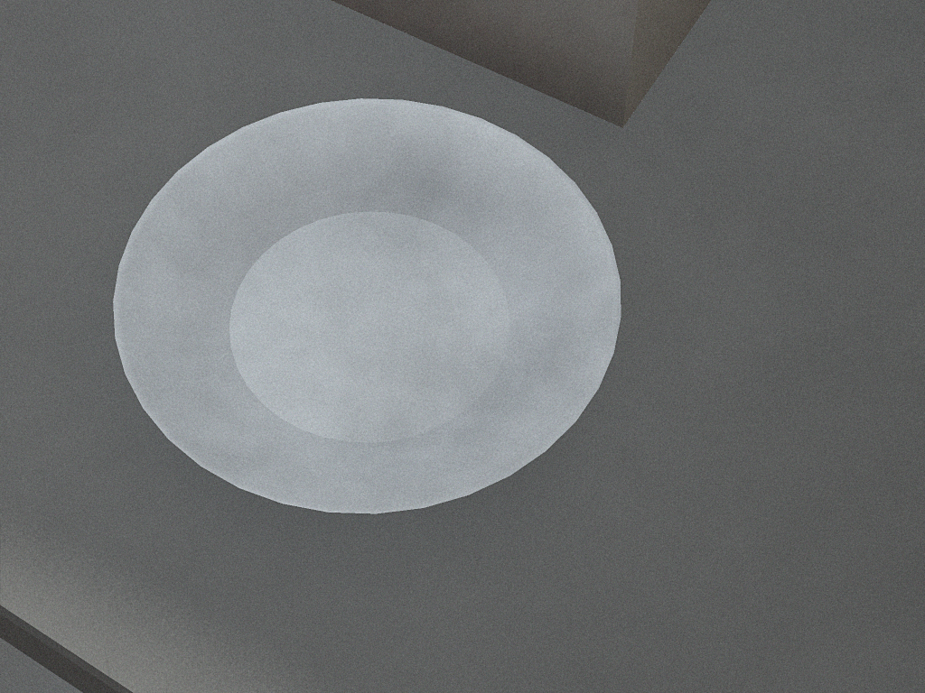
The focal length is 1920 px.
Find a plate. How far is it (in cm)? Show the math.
Location: (367, 306)
Opposite edges: (113, 305), (620, 305)
Size in pixels = 620 - 113 = 507 px
Physical size ≈ 17.5 cm
Distance from the camera = focal length · physical size / size in pixels = 1920 · 17.5 / 507 = 66.3 cm
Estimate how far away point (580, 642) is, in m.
0.620
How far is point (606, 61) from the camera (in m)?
0.716
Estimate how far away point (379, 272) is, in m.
0.696
